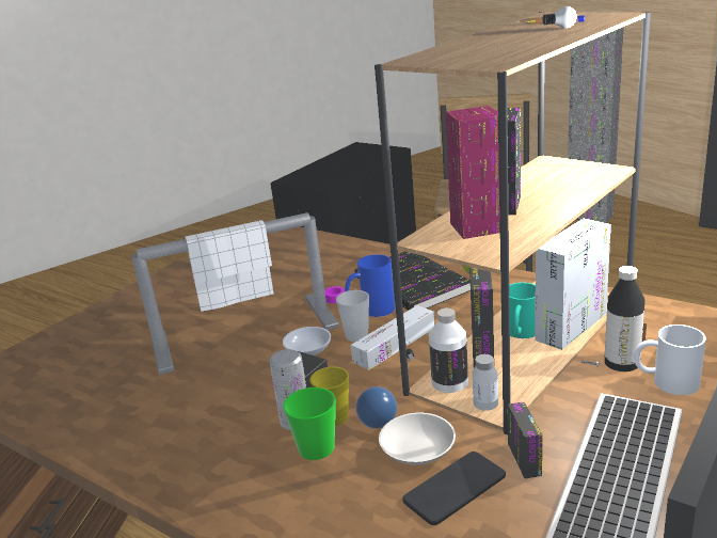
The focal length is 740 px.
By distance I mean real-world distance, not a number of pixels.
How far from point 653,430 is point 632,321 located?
207 mm

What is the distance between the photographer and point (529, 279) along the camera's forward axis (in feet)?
5.468

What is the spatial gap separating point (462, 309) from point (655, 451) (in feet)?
1.842

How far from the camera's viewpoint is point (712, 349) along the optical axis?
4.410 feet

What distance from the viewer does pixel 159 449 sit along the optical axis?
4.096 ft

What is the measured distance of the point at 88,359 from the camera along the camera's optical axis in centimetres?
154.3

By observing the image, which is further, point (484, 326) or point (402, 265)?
point (402, 265)

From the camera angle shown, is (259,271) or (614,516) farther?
(259,271)

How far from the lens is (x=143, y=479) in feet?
3.886

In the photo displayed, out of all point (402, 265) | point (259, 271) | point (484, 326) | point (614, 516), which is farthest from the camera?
point (402, 265)

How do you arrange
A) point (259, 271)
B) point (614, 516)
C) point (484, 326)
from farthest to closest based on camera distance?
point (259, 271)
point (484, 326)
point (614, 516)

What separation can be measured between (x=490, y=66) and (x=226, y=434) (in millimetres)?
738

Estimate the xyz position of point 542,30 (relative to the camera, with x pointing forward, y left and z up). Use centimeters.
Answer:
(121.5, -30.5, 39.4)

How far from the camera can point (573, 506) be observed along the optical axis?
1.012m

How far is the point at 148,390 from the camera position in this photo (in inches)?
55.72

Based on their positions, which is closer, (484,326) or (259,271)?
(484,326)

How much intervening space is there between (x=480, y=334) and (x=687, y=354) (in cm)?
33.9

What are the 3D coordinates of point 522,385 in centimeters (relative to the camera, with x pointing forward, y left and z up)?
(129.2, -28.8, -20.5)

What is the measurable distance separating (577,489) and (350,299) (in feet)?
2.061

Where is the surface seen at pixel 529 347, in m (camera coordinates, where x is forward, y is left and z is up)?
(1.400, -0.326, -0.150)

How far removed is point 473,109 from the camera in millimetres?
1158

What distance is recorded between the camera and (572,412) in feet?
4.011

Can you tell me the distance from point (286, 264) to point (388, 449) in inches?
31.38
